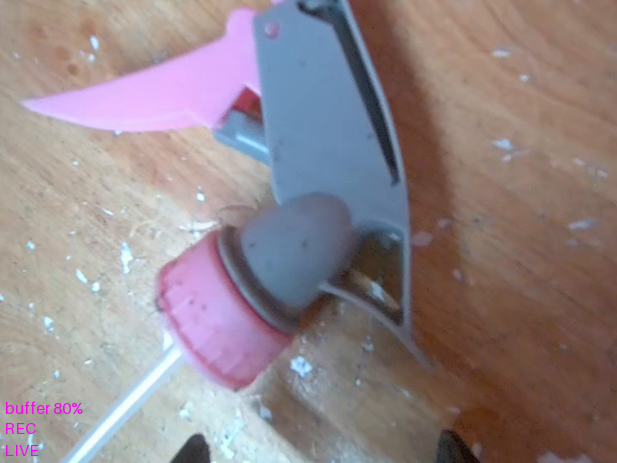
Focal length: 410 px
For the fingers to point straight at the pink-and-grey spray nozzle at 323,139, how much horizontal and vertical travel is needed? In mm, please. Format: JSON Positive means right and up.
{"right_mm": -1, "up_mm": 64}

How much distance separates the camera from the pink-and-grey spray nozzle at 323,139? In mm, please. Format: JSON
{"result_mm": 86}

